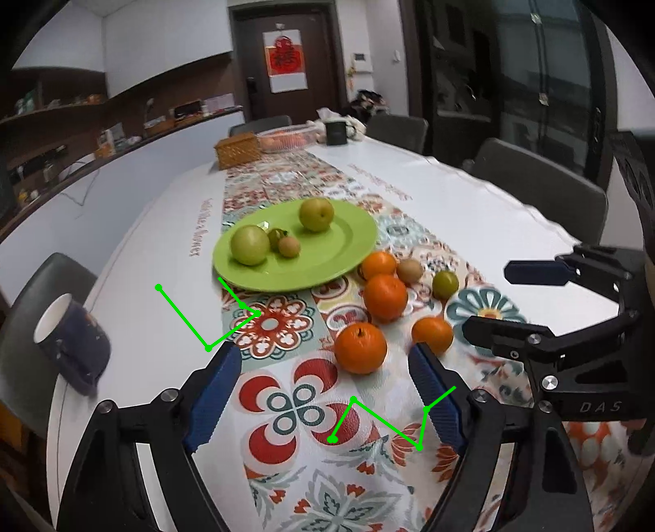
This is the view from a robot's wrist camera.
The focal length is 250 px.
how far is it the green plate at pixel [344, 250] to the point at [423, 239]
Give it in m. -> around 0.113 metres
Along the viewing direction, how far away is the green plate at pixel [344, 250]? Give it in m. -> around 0.304 metres
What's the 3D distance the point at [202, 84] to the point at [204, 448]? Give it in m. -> around 2.325 metres
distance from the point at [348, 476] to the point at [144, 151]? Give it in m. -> around 2.157 metres
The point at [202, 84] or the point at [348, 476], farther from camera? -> the point at [202, 84]
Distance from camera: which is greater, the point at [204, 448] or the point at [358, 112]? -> the point at [358, 112]
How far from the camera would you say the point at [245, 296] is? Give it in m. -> around 0.273 metres
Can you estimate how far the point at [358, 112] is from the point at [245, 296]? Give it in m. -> around 2.254 metres
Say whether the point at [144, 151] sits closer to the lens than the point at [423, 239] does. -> no
